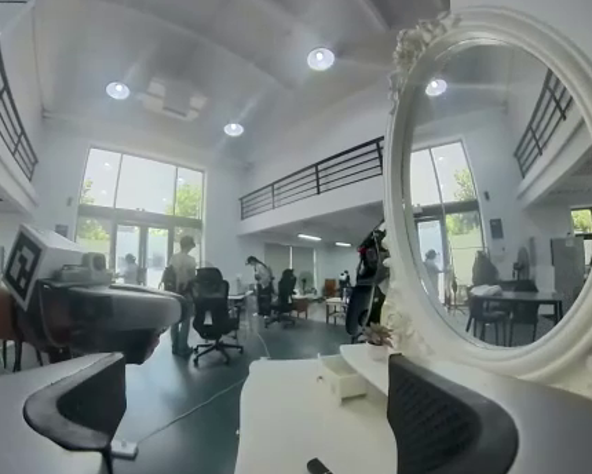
(1) Is the spot at 343,200 further back in the scene than the spot at 215,223? Write 1 for yes and 0 for no.
Solution: 0
(2) Estimate depth: the spot at 285,411.
Solution: The spot at 285,411 sits about 1.3 feet away.
(3) farther from camera: the spot at 197,95 or the spot at 258,420?
Solution: I think the spot at 197,95.
